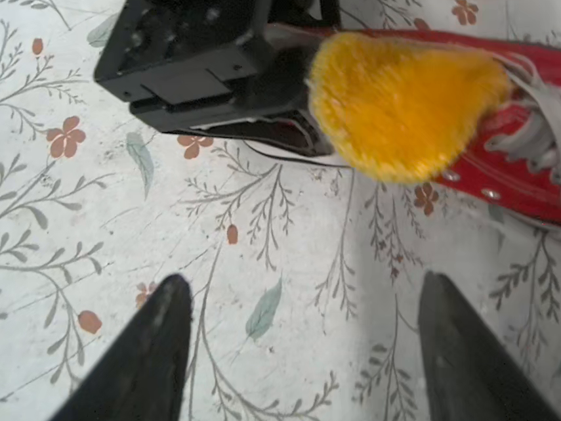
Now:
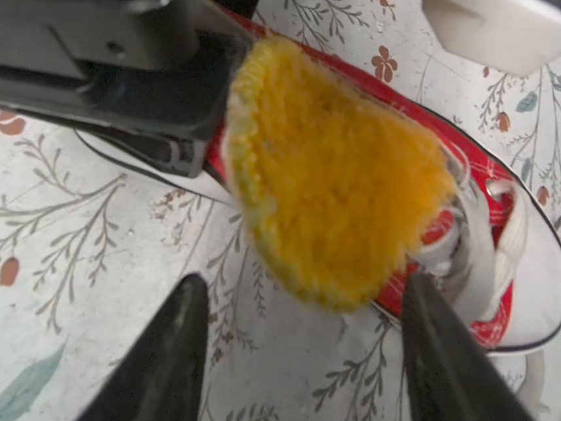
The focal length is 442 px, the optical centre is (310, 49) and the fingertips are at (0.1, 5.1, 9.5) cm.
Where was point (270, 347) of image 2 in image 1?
[437, 261]
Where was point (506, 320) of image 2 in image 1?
out of view
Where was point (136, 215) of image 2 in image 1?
[302, 180]
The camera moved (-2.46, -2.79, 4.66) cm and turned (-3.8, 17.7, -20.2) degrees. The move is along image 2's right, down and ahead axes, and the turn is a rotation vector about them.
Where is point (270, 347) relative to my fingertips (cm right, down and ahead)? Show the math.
In image 1: (437, 261)
Lens distortion: small
Without the rotation = (437, 261) rotated by (3.8, -17.7, 20.2) degrees = (227, 230)
Parallax in y = 230 - 347 = -117 px
Pixels from centre = 230 - 49 = 181 px
Depth = (focal length * move down - pixels from centre * move ahead) / parallax = (442 * (-2.79) - 181 * 4.66) / (-117) = (-1233.18 - 843.46) / (-117) = -2076.64 / (-117) = 17.7 cm
Right of the camera: about -1.6 cm
Down from the camera: about 11.1 cm
From the fingertips = (right, down, depth) - fingertips = (-1.6, 11.1, 17.7) - (0.1, 5.1, 9.5) = (-1.7, 6.0, 8.2) cm
If I closed now, would that point be between the fingertips? no
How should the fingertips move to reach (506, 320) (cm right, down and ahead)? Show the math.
In image 1: out of view, so can't triangulate
Depth by eye: about 20.9 cm
Right of the camera: about 9.3 cm
Down from the camera: about 11.9 cm
From the fingertips = (right, down, depth) - fingertips = (9.3, 11.9, 20.9) - (0.1, 5.1, 9.5) = (9.2, 6.8, 11.4) cm
If I closed now, would that point be between the fingertips? no
